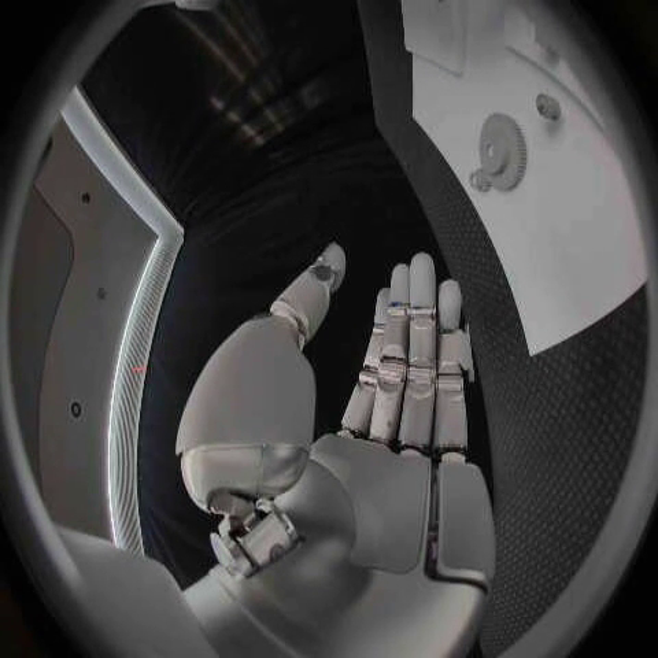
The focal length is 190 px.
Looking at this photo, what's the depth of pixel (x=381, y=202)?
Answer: Somewhere near 828mm.
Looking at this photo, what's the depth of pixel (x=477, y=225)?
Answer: Somewhere near 192mm.
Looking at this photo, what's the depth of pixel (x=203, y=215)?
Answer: Somewhere near 1270mm.
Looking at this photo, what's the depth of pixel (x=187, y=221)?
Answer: Somewhere near 1285mm.
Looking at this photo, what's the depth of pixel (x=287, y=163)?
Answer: Somewhere near 1081mm.
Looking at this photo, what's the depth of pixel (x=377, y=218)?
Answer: Somewhere near 811mm.
